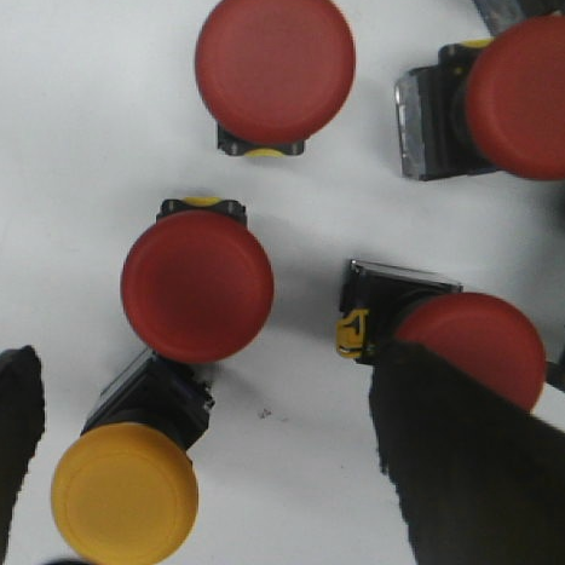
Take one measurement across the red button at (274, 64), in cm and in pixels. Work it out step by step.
Actual span: about 3.7 cm
Opposite edges: (196, 64), (353, 64)
Apparent span = 353 - 196 = 157 px
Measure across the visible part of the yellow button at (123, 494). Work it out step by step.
Actual span: about 3.7 cm
Opposite edges: (52, 494), (196, 494)
Apparent span = 196 - 52 = 144 px
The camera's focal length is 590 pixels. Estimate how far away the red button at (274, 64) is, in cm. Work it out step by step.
Depth = focal length * actual span / apparent span = 590 * 3.7 / 157 = 13.9 cm
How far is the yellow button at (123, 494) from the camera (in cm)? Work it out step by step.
Depth = focal length * actual span / apparent span = 590 * 3.7 / 144 = 15.2 cm
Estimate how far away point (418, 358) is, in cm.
10.6
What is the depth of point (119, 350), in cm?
22.6
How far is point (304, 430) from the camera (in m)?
0.228
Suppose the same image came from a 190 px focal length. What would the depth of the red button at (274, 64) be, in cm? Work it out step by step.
Depth = focal length * actual span / apparent span = 190 * 3.7 / 157 = 4.5 cm
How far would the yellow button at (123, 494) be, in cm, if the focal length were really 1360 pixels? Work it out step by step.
Depth = focal length * actual span / apparent span = 1360 * 3.7 / 144 = 34.9 cm
